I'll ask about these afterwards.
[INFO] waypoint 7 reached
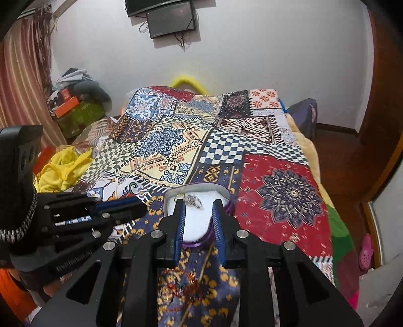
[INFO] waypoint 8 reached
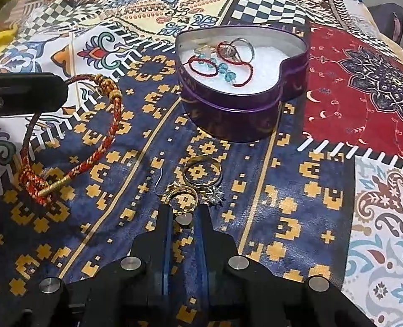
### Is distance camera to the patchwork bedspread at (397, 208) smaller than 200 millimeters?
Yes

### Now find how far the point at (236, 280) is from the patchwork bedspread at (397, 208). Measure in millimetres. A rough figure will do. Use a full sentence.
From the patchwork bedspread at (397, 208) to the point at (236, 280) it is 101 millimeters.

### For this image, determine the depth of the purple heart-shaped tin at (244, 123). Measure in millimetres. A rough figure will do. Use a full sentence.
The camera sees the purple heart-shaped tin at (244, 123) at a depth of 142 millimeters.

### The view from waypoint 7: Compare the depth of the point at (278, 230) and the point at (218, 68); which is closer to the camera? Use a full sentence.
Of the point at (278, 230) and the point at (218, 68), the camera is closer to the point at (278, 230).

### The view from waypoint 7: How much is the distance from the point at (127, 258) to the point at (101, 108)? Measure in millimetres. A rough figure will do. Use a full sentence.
The point at (127, 258) and the point at (101, 108) are 1908 millimeters apart.

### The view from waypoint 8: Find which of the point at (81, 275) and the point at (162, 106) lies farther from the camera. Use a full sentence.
Between the point at (81, 275) and the point at (162, 106), the greater distance from the camera belongs to the point at (162, 106).

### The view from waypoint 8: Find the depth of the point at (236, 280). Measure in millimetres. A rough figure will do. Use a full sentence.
The distance from the camera to the point at (236, 280) comes out to 75 millimeters.

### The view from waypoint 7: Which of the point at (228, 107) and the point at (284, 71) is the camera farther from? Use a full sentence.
Between the point at (284, 71) and the point at (228, 107), the one that lies farther from the camera is the point at (284, 71).

